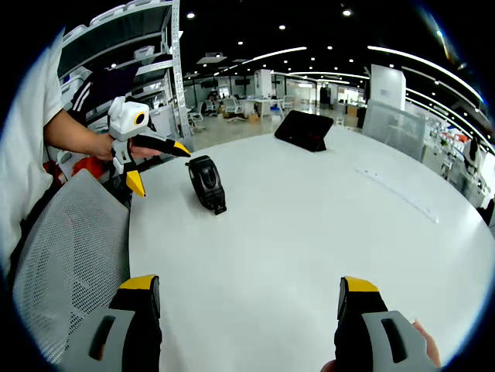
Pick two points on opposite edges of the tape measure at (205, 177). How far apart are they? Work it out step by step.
True size ≈ 11.4 cm
Opposite edges: (198, 156), (217, 214)
Size in pixels = √((217 - 198)² + (214 - 156)²) = 61 px
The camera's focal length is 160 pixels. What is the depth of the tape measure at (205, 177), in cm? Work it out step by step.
Depth = focal length · true size / size in pixels = 160 · 11.4 / 61 = 29.9 cm
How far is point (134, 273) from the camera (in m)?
0.18
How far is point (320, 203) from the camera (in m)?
0.29
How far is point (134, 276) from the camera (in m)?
0.18
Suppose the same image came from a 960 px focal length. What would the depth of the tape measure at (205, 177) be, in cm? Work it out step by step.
Depth = focal length · true size / size in pixels = 960 · 11.4 / 61 = 179.4 cm
